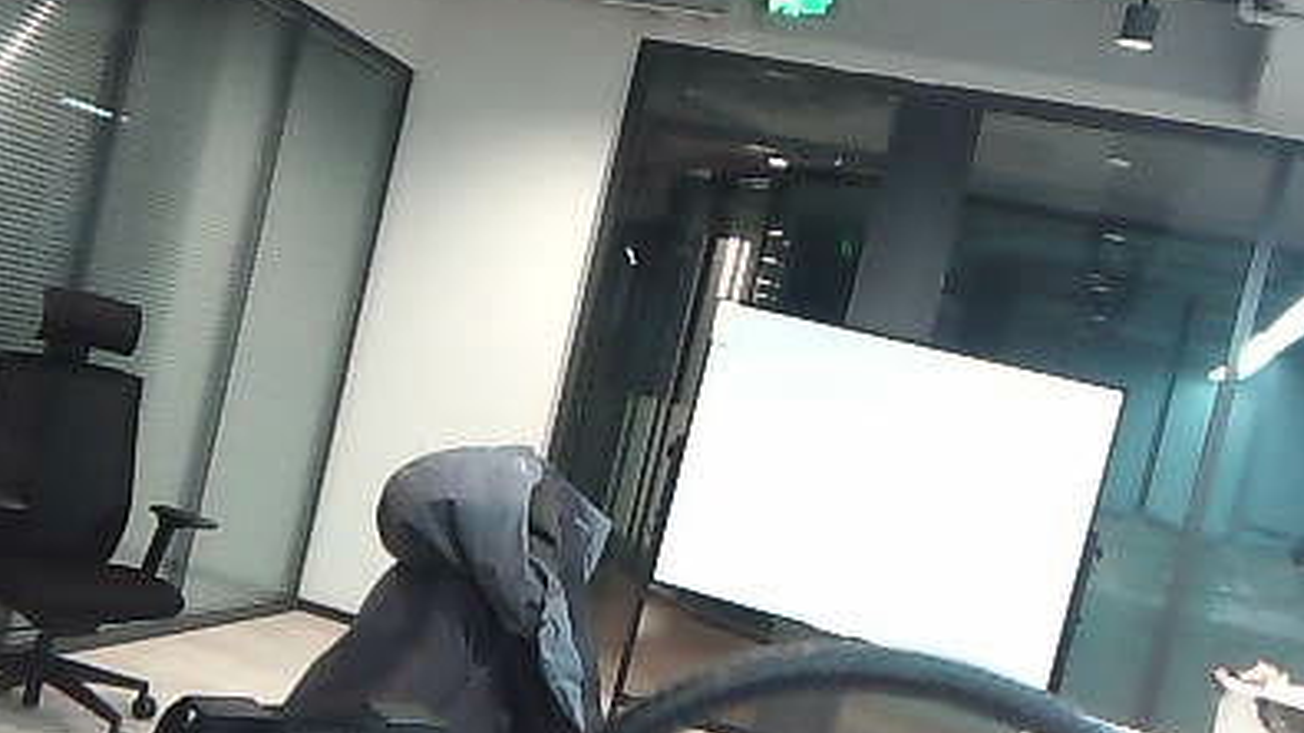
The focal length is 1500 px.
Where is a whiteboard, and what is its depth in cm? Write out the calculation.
Location: (889, 493)
Edges: (689, 441), (1083, 540)
Size in the image = √((1083 - 689)² + (540 - 441)²) = 406 px
True size ≈ 79.7 cm
Distance from the camera = focal length · true size / size in the image = 1500 · 79.7 / 406 = 294.5 cm
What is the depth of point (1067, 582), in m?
2.905
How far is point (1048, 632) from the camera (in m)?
2.905
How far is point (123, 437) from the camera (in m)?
3.531
